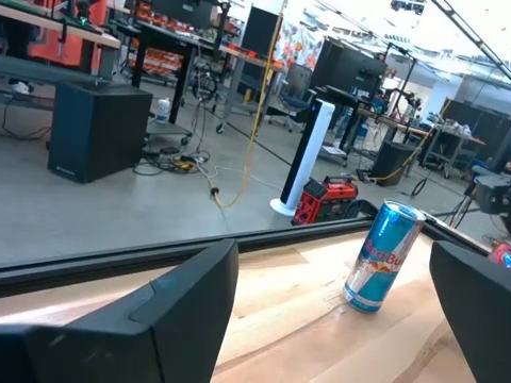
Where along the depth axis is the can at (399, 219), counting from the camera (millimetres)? 379 millimetres
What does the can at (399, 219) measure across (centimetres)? 4.8 centimetres
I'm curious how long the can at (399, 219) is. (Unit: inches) 5.5 inches
